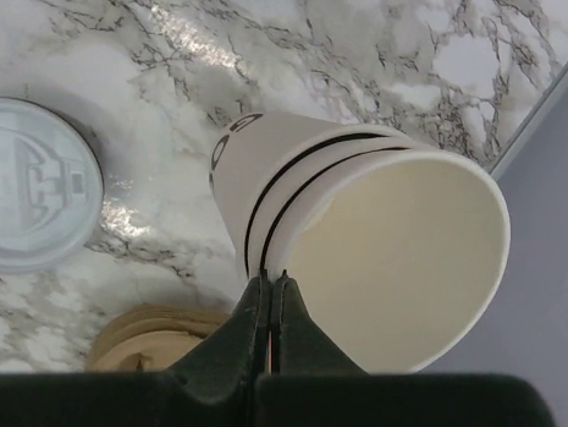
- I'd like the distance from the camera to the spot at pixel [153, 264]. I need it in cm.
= 31.7
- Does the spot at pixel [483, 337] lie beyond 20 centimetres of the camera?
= Yep
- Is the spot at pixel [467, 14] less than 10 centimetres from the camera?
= Nope
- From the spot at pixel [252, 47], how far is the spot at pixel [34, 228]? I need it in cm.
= 16.2
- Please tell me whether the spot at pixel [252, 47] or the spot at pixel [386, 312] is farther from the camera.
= spot at pixel [252, 47]
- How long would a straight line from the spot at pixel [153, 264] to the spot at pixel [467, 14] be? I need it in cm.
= 26.9
